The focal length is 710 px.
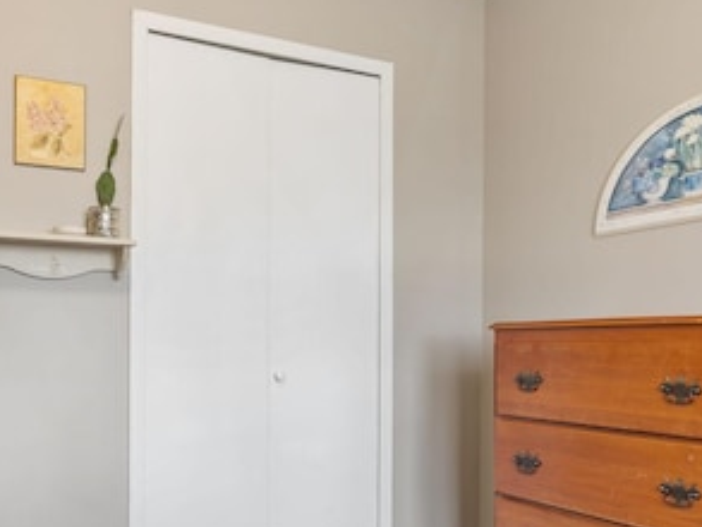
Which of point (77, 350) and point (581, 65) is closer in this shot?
point (77, 350)

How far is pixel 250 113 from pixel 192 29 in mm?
321

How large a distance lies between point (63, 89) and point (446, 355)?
1.68 m

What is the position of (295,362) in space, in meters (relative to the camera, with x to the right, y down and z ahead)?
(-0.20, 0.35, 2.45)

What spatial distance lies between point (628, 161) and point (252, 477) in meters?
1.57

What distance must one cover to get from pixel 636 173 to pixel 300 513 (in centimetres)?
154

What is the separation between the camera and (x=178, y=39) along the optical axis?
7.59 ft

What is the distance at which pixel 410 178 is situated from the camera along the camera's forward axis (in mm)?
2798

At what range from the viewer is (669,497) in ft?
5.69

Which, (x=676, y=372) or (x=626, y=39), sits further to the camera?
(x=626, y=39)

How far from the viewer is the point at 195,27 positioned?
234 centimetres

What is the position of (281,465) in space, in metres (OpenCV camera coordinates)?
(-0.25, 0.70, 2.38)

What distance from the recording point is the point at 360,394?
258cm

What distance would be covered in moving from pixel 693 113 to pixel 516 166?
0.67 metres

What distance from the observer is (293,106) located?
2533 millimetres

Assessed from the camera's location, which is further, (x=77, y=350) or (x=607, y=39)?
(x=607, y=39)

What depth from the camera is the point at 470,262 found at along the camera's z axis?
2918 mm

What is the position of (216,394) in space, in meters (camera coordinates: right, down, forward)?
(-0.45, 0.43, 2.27)

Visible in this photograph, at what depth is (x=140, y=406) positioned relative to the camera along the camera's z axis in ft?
6.91

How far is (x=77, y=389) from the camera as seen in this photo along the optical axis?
2.00m

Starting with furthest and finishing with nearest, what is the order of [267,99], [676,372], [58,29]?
[267,99] → [58,29] → [676,372]

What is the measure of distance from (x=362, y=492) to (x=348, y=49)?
1603 millimetres

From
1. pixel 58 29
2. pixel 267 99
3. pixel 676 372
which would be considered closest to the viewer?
pixel 676 372
